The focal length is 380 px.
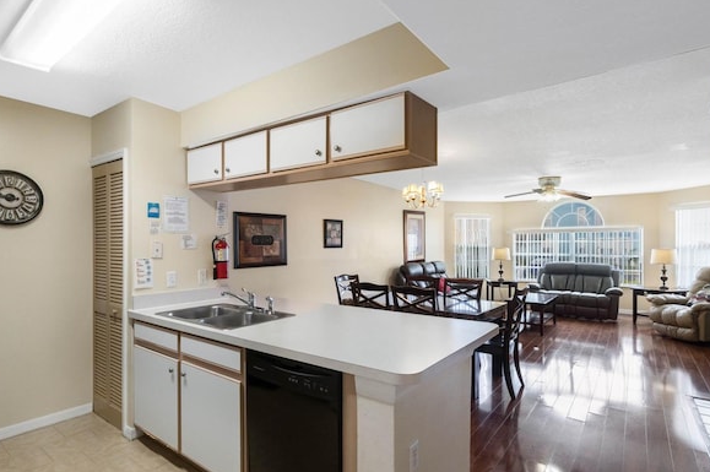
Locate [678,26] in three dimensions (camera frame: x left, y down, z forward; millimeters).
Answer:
(-1176, -761, 1412)

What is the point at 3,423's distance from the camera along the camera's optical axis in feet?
8.65

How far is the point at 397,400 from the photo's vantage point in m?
1.44

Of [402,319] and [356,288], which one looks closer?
[402,319]

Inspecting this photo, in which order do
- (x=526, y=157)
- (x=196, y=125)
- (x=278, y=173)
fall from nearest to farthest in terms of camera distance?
(x=278, y=173)
(x=196, y=125)
(x=526, y=157)

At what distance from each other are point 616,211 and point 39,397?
30.9 ft

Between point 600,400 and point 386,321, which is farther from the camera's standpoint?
point 600,400

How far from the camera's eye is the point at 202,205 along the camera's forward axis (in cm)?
307

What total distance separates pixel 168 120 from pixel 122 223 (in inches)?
33.4

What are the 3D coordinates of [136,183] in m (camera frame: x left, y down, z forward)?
(1.55, -0.37, 2.67)

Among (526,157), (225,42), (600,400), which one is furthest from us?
(526,157)

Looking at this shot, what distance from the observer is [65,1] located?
1.63 m

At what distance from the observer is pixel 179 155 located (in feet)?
9.68

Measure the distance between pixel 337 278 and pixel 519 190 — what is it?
14.5 feet

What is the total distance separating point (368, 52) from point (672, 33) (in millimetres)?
1232

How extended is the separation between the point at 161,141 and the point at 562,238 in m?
8.29

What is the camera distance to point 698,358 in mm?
4650

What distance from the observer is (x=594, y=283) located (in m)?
7.40

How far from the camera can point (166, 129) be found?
2865 mm

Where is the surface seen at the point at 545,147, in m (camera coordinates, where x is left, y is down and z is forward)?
(-2.06, -0.95, 4.16)

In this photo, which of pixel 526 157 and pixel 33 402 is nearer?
pixel 33 402

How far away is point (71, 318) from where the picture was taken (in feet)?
9.77

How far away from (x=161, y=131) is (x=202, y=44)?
107 centimetres
